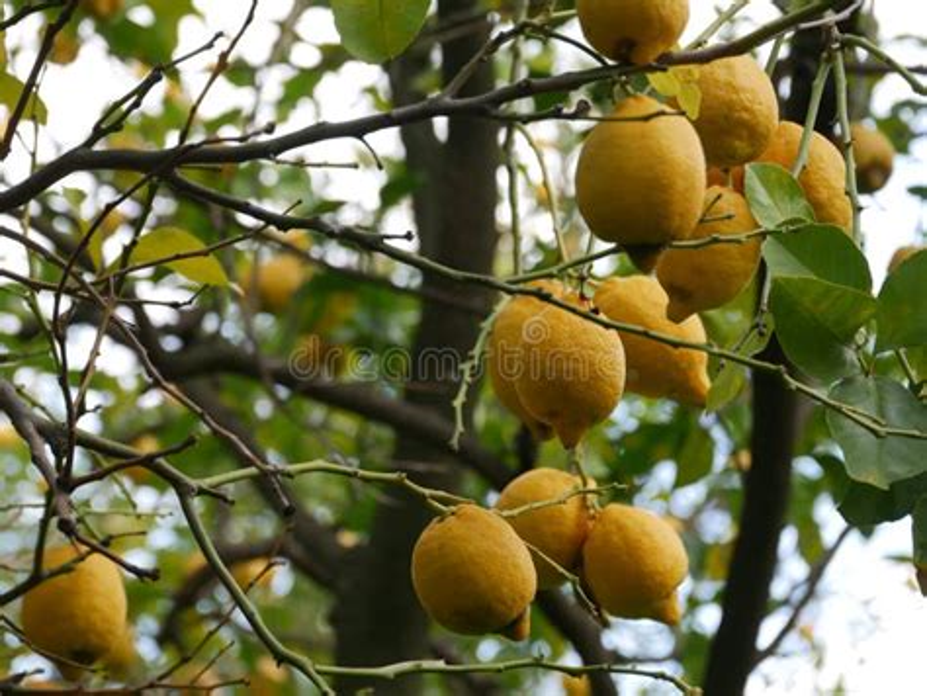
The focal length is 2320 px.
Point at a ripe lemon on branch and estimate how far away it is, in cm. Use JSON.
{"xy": [642, 178], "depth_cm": 111.6}
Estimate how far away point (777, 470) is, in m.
1.647
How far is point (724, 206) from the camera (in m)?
1.236
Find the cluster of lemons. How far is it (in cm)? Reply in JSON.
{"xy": [546, 556], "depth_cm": 126.8}
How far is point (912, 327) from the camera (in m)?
1.178
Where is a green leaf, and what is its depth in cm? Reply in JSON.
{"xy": [818, 257], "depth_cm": 117.4}
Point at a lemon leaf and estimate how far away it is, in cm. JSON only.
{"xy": [171, 249], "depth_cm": 134.2}
